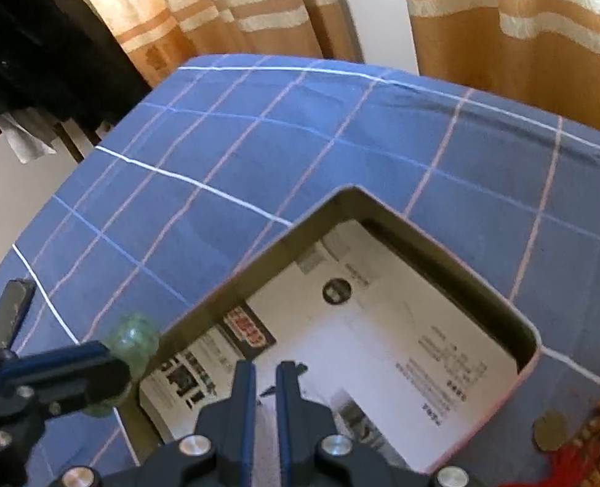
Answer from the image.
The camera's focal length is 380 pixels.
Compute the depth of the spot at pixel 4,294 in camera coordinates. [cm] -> 35.4
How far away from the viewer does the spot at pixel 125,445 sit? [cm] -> 21.4
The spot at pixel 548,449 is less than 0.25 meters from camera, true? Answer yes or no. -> yes
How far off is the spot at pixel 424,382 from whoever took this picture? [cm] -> 19.1
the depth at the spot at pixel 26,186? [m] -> 1.101
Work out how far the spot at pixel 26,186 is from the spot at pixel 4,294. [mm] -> 1017
